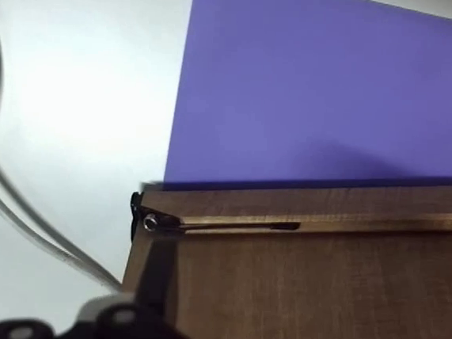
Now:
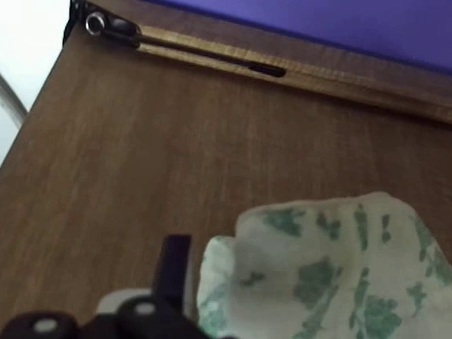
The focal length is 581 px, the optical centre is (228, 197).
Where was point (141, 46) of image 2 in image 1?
[186, 231]
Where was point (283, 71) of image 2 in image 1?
[298, 224]
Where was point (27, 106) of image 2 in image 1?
[119, 280]
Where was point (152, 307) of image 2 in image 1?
on the gripper
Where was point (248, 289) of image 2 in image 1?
out of view
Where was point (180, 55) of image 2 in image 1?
[217, 230]
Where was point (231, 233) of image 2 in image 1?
out of view
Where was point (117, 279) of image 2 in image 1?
out of view
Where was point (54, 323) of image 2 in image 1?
on the gripper
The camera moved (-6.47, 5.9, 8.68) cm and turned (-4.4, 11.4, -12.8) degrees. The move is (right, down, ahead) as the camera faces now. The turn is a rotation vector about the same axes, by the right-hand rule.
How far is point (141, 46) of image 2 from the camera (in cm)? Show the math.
Match in image 1: (186, 231)
Lens distortion: small
Without the rotation = (186, 231) rotated by (4.4, -11.4, 12.8) degrees = (66, 163)
Parallax in y = 163 − 46 = 117 px
Pixels from centre = 163 − 197 = -34 px
Depth = (focal length × move down − pixels from centre × move ahead) / parallax = (581 × 5.9 − (-34) × 8.68) / 117 = (3427.9 − (-295.12)) / 117 = 3723.02 / 117 = 31.8 cm
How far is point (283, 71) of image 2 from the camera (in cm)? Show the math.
Match in image 1: (298, 224)
Lens distortion: small
Without the rotation = (298, 224) rotated by (4.4, -11.4, 12.8) degrees = (180, 181)
Parallax in y = 181 − 71 = 110 px
Pixels from centre = 181 − 197 = -16 px
Depth = (focal length × move down − pixels from centre × move ahead) / parallax = (581 × 5.9 − (-16) × 8.68) / 110 = (3427.9 − (-138.88)) / 110 = 3566.78 / 110 = 32.4 cm
